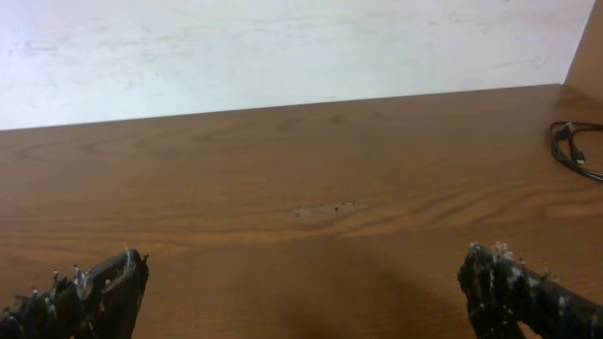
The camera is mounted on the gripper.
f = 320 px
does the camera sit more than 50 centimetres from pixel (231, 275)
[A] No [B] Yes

A

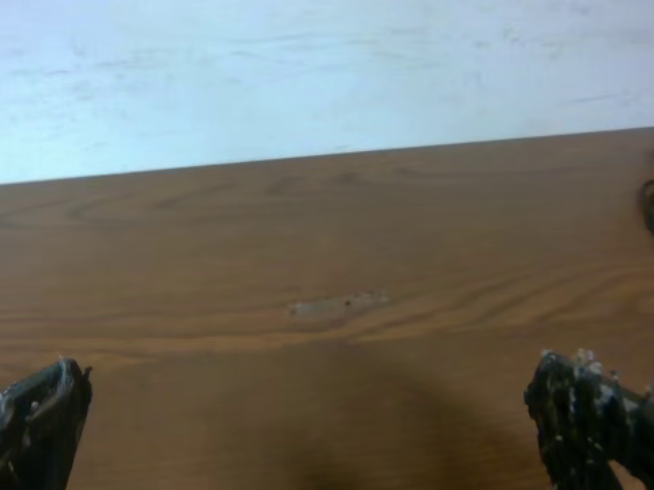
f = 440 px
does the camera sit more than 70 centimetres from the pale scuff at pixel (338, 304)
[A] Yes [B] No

B

